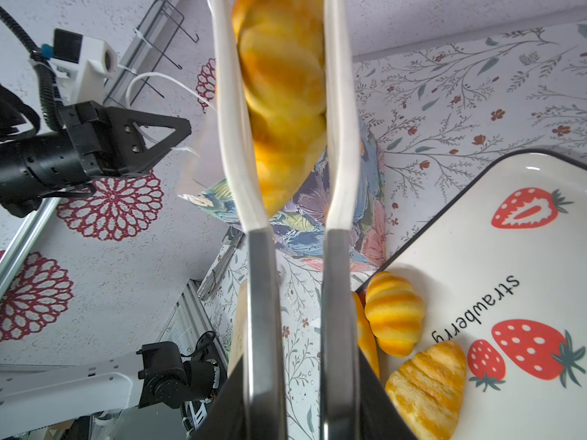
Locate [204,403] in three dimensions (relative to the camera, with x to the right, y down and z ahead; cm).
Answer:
(-18.3, 35.5, 52.5)

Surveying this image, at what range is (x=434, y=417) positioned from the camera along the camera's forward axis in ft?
0.745

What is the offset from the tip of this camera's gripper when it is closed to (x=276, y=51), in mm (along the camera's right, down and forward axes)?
(-10, -111, 1)

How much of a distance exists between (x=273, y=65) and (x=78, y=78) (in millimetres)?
294

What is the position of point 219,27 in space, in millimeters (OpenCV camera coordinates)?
(-24, -59, 81)

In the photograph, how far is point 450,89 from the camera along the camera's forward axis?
39.6cm

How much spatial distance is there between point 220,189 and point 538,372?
0.332 meters

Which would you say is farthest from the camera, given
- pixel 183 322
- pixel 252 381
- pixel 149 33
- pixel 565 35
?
pixel 183 322

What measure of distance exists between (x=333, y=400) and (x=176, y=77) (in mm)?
699

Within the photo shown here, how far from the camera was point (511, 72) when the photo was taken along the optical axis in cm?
33.7

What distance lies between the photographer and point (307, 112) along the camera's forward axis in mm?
107

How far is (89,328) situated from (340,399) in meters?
0.828

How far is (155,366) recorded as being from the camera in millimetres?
419

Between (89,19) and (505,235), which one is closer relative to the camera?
(505,235)

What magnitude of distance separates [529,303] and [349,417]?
0.288 m

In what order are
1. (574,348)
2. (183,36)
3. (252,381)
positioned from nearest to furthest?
1. (252,381)
2. (574,348)
3. (183,36)

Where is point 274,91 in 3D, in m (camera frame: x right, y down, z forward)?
(-0.007, -0.049, 0.101)

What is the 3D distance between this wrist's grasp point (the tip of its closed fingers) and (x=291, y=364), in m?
0.362

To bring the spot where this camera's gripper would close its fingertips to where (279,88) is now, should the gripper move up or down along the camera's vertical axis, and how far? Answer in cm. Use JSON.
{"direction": "up", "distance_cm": 9.9}

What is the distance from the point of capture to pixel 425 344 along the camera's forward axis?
28.9cm

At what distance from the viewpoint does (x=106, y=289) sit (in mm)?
653

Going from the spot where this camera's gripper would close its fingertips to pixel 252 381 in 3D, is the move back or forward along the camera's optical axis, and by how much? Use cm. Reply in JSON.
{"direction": "back", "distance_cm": 3.3}

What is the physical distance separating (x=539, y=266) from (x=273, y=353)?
1.033ft

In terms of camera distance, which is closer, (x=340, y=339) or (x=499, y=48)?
(x=340, y=339)

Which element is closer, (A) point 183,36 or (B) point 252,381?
(B) point 252,381

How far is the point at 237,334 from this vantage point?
0.462 metres

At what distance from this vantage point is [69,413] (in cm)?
35.7
